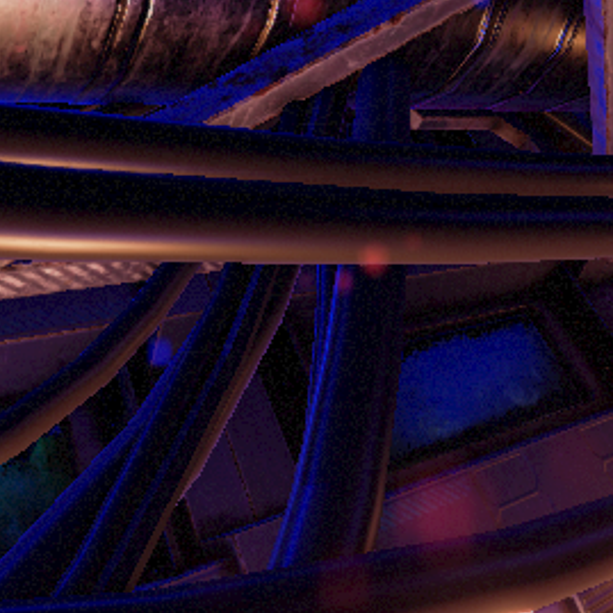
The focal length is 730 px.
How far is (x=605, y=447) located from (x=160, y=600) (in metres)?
6.13

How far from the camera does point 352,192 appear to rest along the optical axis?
1.19 m

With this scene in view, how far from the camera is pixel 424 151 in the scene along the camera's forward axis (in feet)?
5.39

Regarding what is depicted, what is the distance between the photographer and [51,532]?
1.55m

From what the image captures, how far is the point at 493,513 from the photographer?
571 cm

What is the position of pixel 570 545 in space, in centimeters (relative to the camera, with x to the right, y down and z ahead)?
(47, 40, 138)

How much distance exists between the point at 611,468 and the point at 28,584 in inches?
231

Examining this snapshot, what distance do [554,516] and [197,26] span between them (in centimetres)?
165

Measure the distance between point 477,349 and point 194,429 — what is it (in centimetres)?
653

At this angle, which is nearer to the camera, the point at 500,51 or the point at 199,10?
the point at 199,10

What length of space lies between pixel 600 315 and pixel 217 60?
6.48 meters

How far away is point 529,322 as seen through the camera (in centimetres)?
815

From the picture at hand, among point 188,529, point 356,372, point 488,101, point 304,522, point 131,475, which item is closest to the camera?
point 131,475

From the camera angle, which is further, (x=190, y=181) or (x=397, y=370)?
(x=397, y=370)

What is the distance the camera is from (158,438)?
1.40 m

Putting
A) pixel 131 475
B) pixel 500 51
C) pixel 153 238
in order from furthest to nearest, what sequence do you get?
1. pixel 500 51
2. pixel 131 475
3. pixel 153 238

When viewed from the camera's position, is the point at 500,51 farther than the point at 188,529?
No

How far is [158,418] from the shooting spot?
4.68 ft

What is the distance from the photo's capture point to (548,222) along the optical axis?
137 cm

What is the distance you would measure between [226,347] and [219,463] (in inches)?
165

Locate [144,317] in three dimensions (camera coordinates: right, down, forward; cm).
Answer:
(-54, 1, 258)

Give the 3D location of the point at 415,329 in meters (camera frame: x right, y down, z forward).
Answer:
(1.07, 0.16, 7.18)

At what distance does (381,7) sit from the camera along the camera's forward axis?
2013 mm
